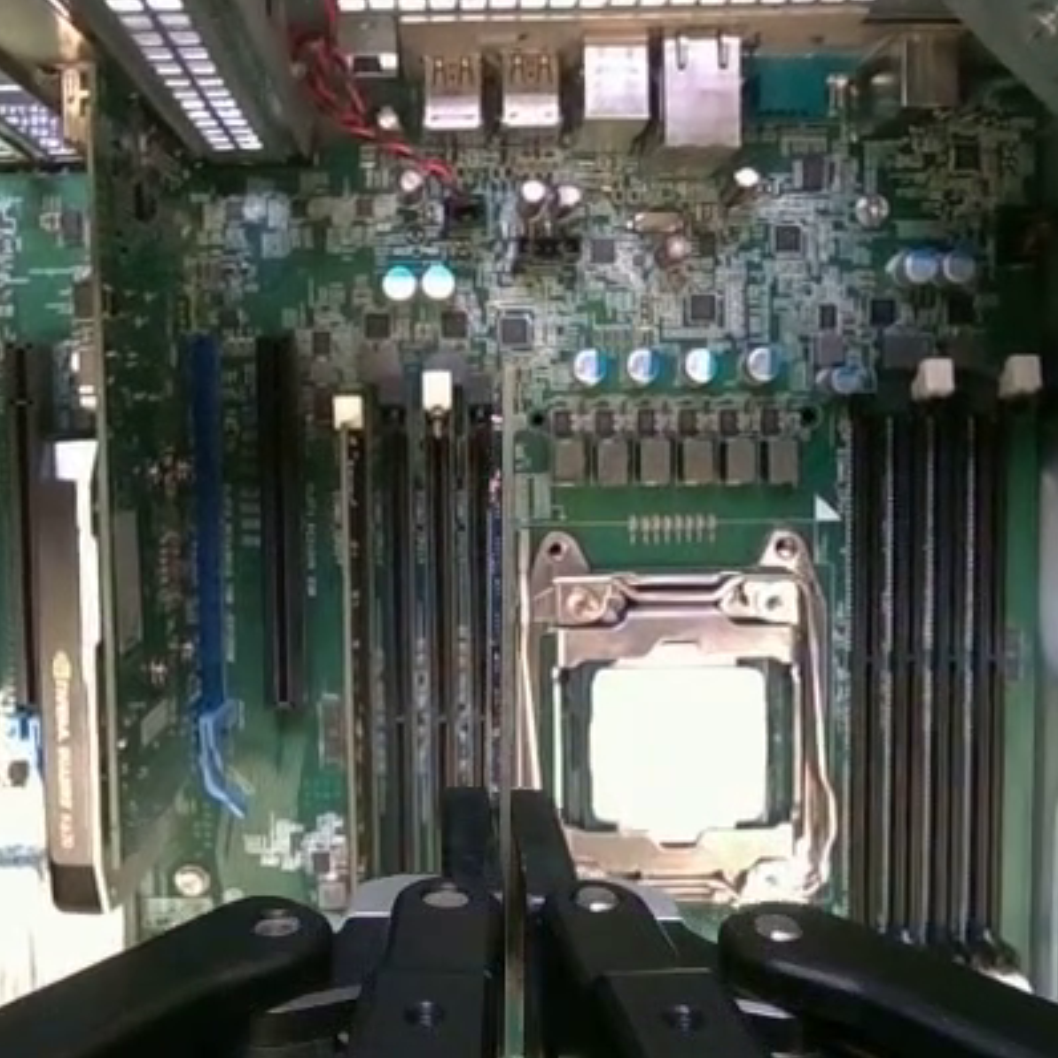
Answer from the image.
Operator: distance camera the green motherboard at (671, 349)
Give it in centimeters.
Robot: 25.6
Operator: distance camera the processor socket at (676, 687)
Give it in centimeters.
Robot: 25.4
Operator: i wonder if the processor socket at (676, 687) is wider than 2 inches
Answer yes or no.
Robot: Yes.
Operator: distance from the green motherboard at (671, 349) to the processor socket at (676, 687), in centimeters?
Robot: 8.2
